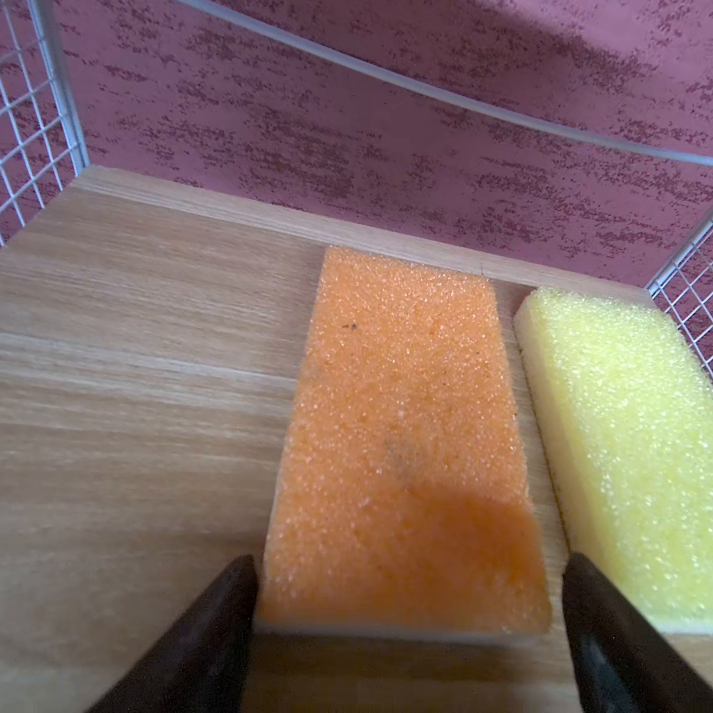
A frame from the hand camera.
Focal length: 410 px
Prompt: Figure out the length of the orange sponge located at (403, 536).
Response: approx. 11.4 cm

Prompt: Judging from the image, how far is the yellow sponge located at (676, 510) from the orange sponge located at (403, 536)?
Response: approx. 8.4 cm

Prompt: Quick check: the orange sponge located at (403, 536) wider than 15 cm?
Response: nope

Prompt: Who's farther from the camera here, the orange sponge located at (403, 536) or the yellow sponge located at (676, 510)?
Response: the yellow sponge

